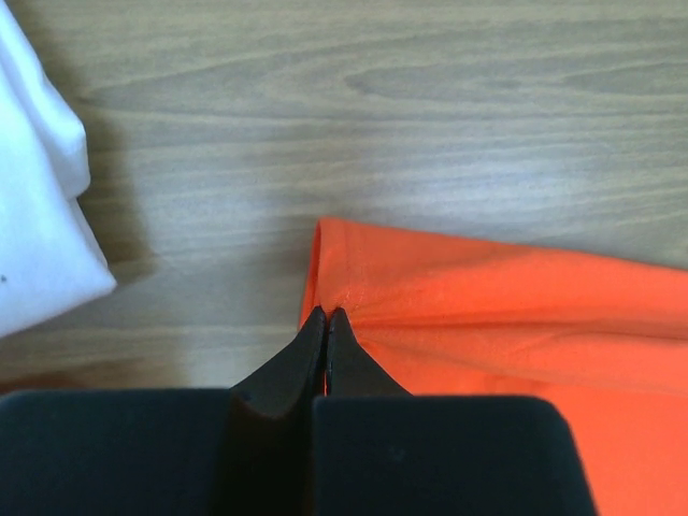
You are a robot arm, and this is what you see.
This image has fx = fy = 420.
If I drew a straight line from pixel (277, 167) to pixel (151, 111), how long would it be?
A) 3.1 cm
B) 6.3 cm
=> B
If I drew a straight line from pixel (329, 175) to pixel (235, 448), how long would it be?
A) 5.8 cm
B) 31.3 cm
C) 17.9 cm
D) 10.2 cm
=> C
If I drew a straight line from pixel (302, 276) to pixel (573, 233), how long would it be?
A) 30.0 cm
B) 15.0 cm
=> B
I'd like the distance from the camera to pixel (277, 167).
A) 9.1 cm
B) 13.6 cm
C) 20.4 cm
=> C
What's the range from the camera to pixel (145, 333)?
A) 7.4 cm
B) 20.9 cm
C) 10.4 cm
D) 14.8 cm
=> B
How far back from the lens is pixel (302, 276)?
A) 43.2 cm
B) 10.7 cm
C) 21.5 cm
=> C
